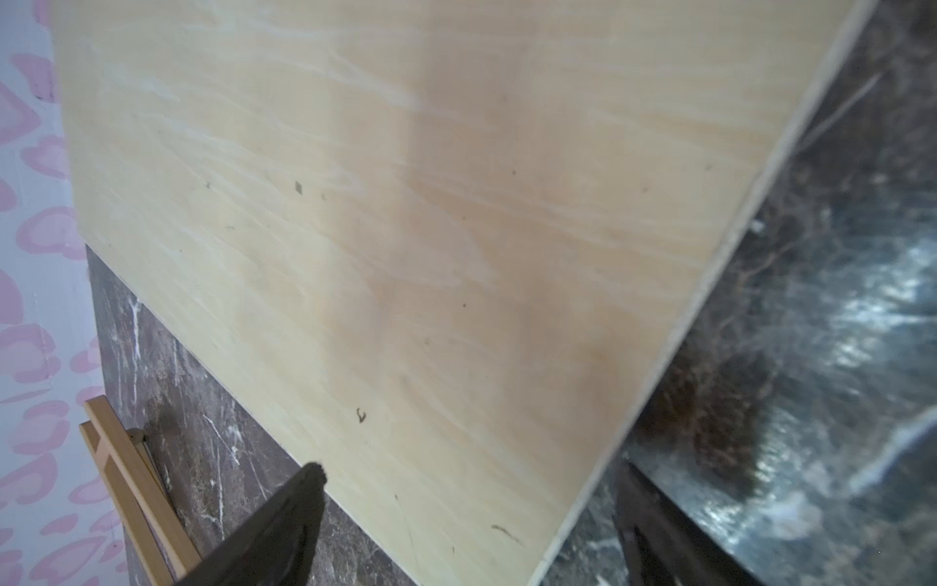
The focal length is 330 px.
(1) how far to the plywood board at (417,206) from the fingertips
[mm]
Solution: ~87 millimeters.
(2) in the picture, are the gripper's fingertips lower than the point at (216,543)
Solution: No.
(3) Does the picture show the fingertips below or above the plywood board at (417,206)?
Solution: Below.
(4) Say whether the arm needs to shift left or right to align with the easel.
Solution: Left.
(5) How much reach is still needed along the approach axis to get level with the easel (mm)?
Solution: ~158 millimeters.
